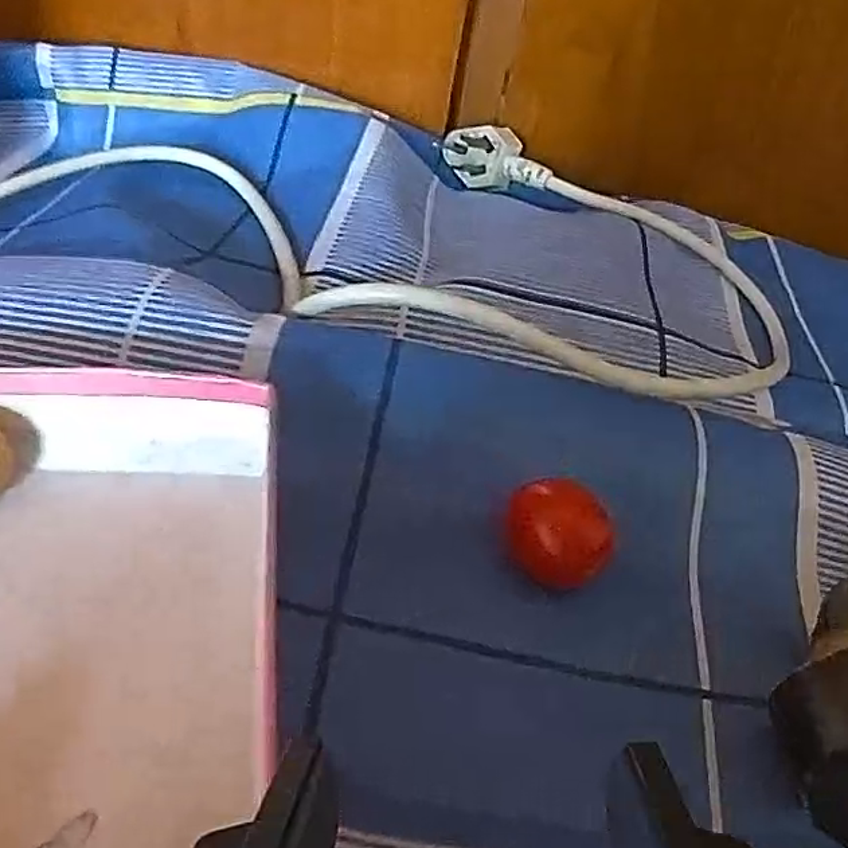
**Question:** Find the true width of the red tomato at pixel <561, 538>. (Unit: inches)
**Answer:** 1.1in

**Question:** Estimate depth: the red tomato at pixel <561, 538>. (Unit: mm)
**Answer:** 206mm

